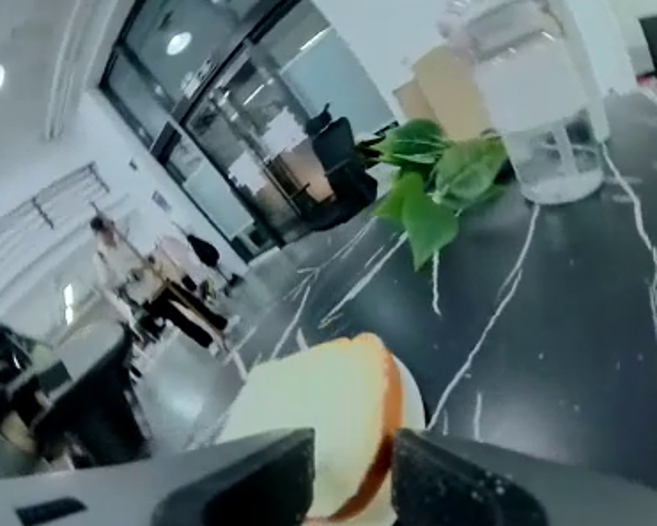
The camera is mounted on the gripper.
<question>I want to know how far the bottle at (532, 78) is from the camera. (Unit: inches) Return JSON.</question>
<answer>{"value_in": 6}</answer>
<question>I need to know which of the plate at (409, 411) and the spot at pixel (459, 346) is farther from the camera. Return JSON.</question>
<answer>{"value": "spot at pixel (459, 346)"}</answer>
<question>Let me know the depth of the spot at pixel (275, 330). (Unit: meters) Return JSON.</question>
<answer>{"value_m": 0.33}</answer>
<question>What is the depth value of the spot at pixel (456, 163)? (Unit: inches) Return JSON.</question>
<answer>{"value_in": 10}</answer>
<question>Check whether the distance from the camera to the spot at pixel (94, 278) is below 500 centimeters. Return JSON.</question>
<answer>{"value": true}</answer>
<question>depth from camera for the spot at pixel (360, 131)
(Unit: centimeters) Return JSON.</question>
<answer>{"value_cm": 310}</answer>
